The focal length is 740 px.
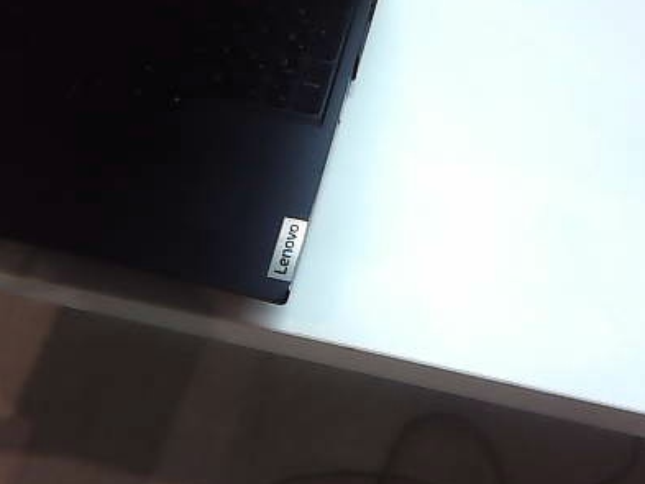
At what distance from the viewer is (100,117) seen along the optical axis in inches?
14.24

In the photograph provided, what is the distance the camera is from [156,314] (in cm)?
33.7

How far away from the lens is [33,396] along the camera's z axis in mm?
1071

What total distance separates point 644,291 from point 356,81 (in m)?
0.177

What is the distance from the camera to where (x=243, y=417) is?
3.515 feet

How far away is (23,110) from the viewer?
1.187ft

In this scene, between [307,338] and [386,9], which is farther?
[386,9]

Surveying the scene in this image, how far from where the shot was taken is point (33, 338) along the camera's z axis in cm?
111.4

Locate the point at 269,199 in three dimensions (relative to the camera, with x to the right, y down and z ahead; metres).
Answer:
(-0.024, -0.020, 0.339)

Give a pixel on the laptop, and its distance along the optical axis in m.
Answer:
[64,115], 0.361 m

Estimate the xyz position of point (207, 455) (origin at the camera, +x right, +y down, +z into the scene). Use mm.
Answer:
(-161, 299, 1044)

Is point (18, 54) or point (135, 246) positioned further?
point (18, 54)

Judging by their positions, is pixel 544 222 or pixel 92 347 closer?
pixel 544 222

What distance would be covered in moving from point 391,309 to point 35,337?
0.915 meters

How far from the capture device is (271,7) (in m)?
0.408

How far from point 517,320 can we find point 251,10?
0.215 m

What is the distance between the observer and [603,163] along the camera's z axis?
1.273ft

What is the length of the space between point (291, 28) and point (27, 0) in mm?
148
